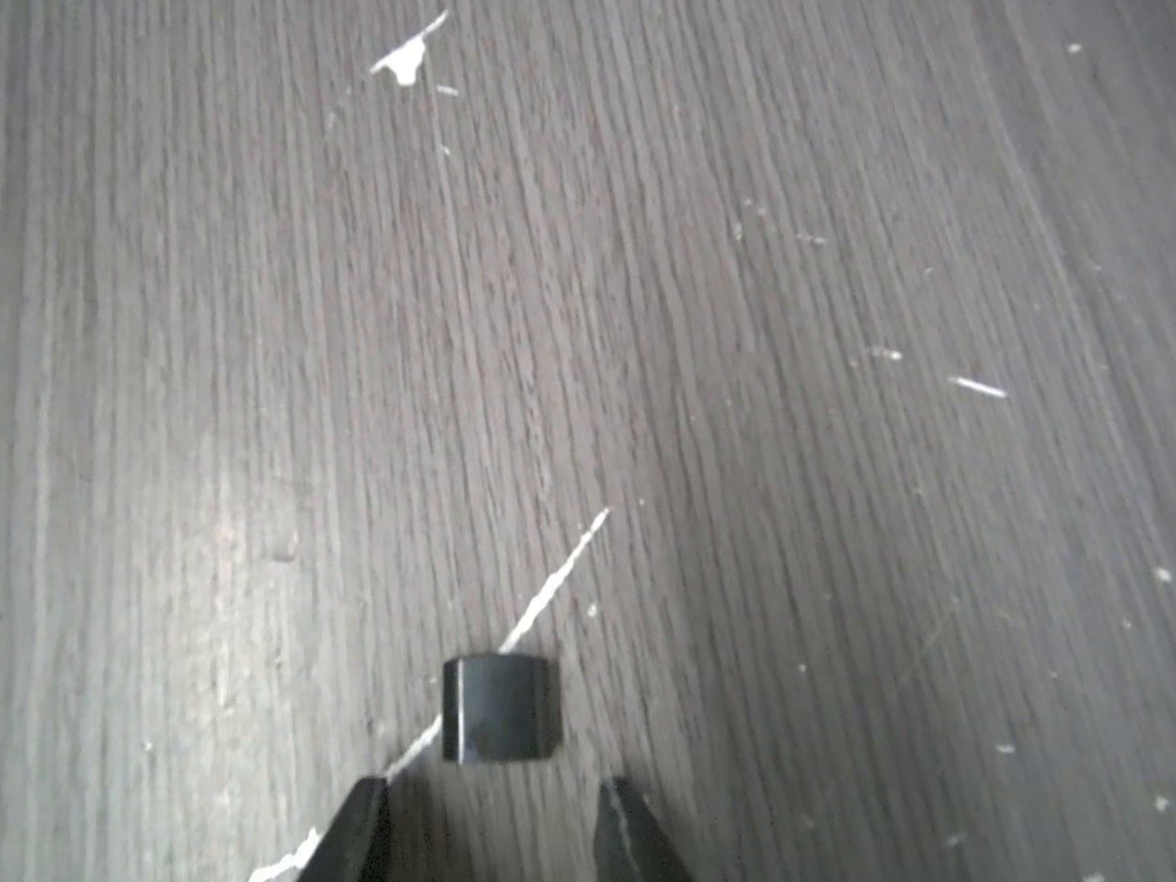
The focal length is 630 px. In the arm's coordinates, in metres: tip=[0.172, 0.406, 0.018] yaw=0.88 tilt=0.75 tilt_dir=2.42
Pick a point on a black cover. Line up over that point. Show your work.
Black cover: at (504, 708)
Going straight down, the gripper lands at: (509, 802)
Gap right in the picture ≈ -0.001 m
Gap up in the picture ≈ 0.014 m
Picture right, in the arm's axes = (cos(yaw), sin(yaw)) = (cos(0.88), sin(0.88)) = (0.637, 0.771)
Picture up, in the arm's axes = (-sin(yaw), cos(yaw)) = (-0.771, 0.637)
Move = gap right × picture right + gap up × picture up = -0.001 × (0.637, 0.771) + 0.014 × (-0.771, 0.637) = (-0.011, 0.008) m
New position = tip + move = (0.172, 0.406) + (-0.011, 0.008) = (0.161, 0.414) m
Distance to move = √((-0.011)² + 0.008²) = 0.014 m
Lined up before moving (within 0.02 m)? 0.014 < 0.02, so yes
